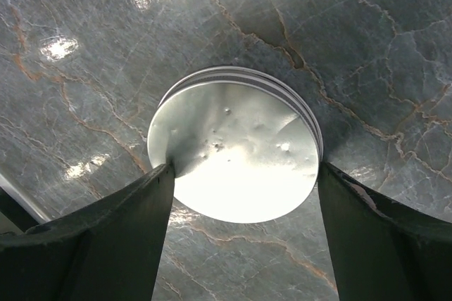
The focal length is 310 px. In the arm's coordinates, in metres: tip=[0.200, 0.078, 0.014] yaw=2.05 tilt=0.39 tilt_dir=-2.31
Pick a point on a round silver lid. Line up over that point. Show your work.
Round silver lid: at (234, 130)
Where the gripper would land: (244, 171)
Error right in the picture ≈ -0.004 m
Error up in the picture ≈ 0.025 m
Picture right, in the arm's axes = (cos(yaw), sin(yaw)) = (cos(2.05), sin(2.05)) = (-0.461, 0.887)
Picture up, in the arm's axes = (-sin(yaw), cos(yaw)) = (-0.887, -0.461)
Move = error right × picture right + error up × picture up = -0.004 × (-0.461, 0.887) + 0.025 × (-0.887, -0.461) = (-0.020, -0.015) m
New position = tip + move = (0.200, 0.078) + (-0.020, -0.015) = (0.180, 0.063) m
Distance to move = √((-0.020)² + (-0.015)²) = 0.025 m
Already lined up (within 0.02 m)? 0.025 ≥ 0.02, so no
